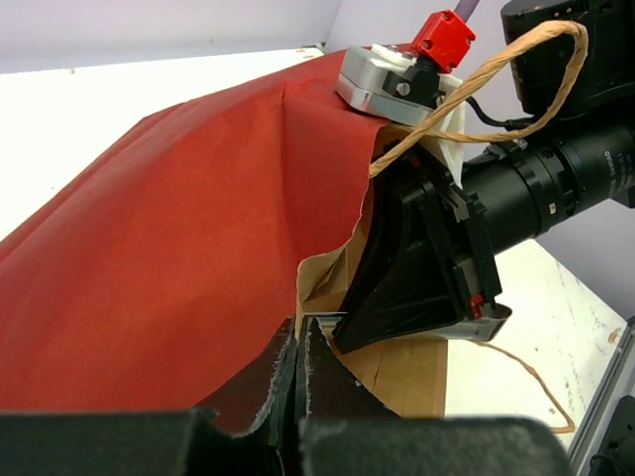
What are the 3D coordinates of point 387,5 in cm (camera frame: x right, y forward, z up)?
(12.2, 76.2, 40.6)

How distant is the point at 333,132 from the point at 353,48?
5.3 centimetres

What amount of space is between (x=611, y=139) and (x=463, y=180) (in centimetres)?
7.8

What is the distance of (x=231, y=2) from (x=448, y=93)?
592 mm

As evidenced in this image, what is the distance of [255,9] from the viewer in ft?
2.323

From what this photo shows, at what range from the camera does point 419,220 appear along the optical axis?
0.717ft

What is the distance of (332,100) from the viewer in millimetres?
200

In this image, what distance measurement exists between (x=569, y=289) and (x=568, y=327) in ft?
0.259

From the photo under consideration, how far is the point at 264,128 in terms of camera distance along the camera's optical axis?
0.200 metres

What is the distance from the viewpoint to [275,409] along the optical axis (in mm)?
75

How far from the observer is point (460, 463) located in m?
0.031

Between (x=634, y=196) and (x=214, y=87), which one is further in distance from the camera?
(x=214, y=87)

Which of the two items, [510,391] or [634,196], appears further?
[510,391]

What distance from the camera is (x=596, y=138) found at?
0.222 meters

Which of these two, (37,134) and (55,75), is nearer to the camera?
(37,134)

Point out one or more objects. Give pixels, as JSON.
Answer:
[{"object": "tan handle", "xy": [494, 71]}]

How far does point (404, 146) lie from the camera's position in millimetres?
200

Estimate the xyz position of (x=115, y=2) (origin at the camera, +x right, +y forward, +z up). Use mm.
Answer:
(-254, 559, 295)
